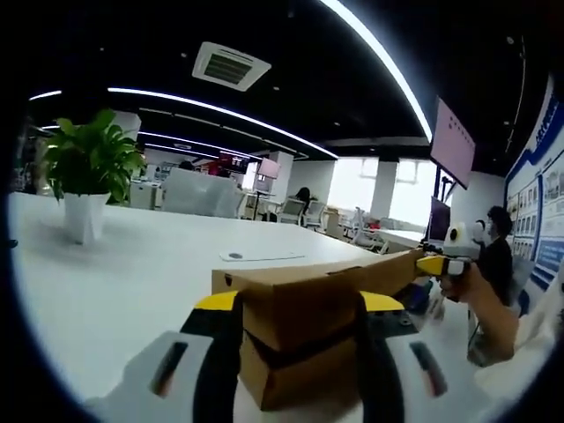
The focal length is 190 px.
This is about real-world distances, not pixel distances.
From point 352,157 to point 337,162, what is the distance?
0.587 metres

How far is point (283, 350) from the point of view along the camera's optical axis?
90mm

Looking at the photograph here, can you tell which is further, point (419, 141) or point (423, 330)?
point (419, 141)

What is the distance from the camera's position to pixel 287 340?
3.64 inches

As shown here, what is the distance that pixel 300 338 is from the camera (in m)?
0.097

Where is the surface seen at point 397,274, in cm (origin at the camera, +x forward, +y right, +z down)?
(17.5, 11.2, 6.7)

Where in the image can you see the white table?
(106, 291)

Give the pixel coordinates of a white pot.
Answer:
(85,218)

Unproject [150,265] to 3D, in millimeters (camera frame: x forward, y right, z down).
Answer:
(298, -317, 113)

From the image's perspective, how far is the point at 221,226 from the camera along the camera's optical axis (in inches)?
32.45

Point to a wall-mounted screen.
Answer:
(451,141)

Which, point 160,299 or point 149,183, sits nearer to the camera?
point 160,299

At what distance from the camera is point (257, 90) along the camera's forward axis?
9.021ft

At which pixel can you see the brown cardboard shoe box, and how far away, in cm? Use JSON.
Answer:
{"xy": [300, 339], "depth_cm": 9.7}

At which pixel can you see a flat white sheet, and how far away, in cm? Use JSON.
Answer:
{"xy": [260, 256], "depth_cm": 54.7}

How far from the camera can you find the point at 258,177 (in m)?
3.875

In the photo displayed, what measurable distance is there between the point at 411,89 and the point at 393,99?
0.840 m

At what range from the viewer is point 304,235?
1.029 meters

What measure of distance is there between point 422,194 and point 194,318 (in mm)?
5105

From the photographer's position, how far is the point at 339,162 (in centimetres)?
575.5

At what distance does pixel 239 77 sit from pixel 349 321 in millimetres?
2893

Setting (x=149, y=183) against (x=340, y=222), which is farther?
(x=340, y=222)
